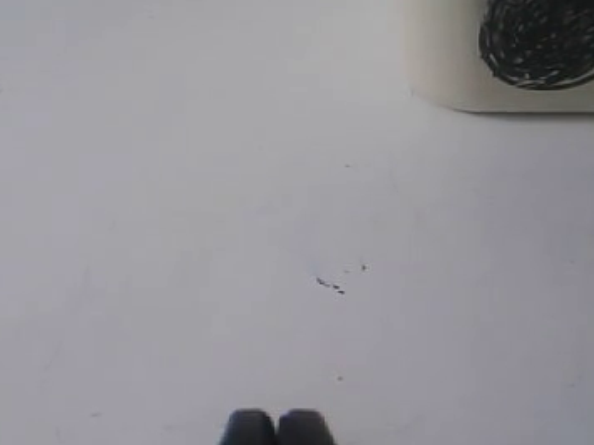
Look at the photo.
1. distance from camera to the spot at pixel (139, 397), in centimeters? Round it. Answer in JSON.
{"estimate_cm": 29}
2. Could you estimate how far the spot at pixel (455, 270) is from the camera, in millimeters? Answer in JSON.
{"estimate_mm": 326}
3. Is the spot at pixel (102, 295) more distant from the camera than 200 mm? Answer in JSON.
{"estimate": true}
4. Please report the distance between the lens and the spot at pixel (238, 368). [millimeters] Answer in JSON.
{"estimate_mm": 298}
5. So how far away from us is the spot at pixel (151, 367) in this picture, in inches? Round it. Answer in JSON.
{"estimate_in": 12}
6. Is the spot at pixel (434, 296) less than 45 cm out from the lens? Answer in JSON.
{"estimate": true}
